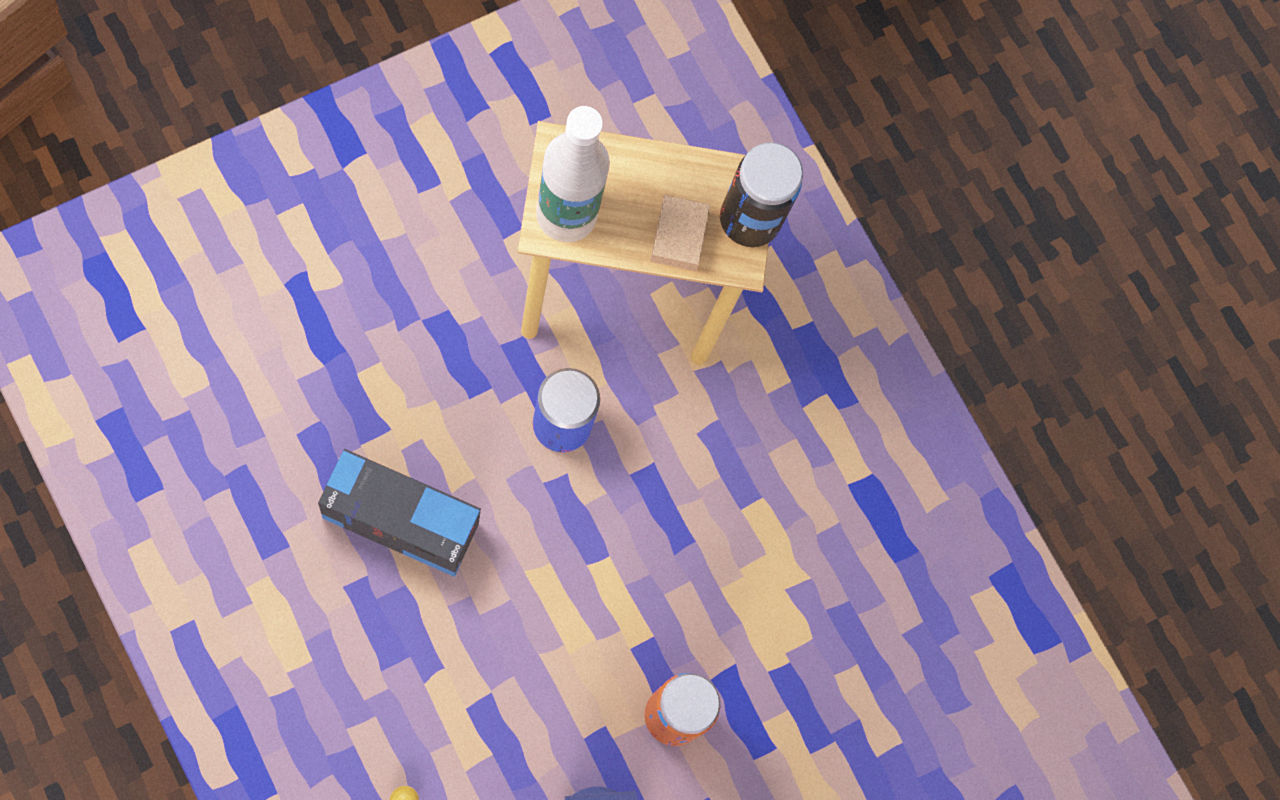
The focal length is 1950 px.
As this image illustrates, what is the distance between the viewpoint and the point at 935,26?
3.153 metres

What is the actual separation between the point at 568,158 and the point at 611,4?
0.626 meters

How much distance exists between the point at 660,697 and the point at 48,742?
1.156m

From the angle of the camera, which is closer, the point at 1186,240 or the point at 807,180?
the point at 807,180

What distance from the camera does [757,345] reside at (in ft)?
7.260

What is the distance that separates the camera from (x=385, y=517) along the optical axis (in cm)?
203.0

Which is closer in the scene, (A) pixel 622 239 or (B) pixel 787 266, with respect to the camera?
(A) pixel 622 239

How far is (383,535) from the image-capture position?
204.8cm

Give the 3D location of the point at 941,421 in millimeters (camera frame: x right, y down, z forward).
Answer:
(343, 24, 2213)

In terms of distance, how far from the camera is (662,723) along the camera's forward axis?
1.974 meters

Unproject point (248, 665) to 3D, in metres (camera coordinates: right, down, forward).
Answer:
(-0.416, 0.282, 2.066)

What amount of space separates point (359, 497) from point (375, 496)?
0.017m

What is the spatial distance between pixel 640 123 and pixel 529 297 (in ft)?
1.075

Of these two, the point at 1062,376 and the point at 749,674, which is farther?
the point at 1062,376

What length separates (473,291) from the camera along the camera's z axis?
219.4cm

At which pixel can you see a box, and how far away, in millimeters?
(399,512), 2032 millimeters

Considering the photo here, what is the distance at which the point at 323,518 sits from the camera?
2107 mm

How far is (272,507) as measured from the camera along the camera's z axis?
6.924ft
